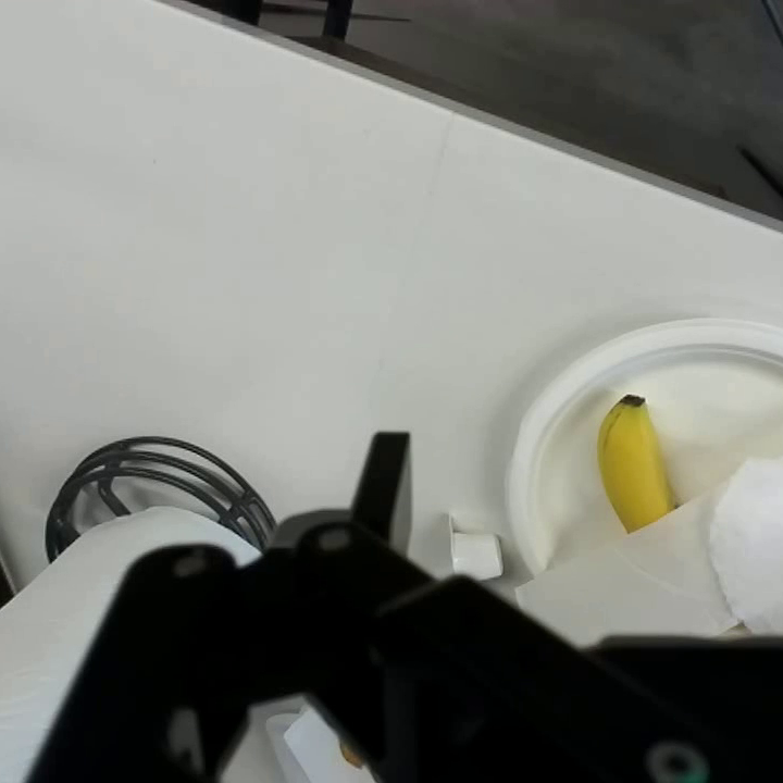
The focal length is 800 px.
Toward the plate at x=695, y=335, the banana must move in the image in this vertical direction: up.
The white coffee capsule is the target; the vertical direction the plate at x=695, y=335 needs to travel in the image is down.
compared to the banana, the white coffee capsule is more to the left in this shot.
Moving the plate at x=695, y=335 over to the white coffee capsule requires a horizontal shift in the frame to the left.
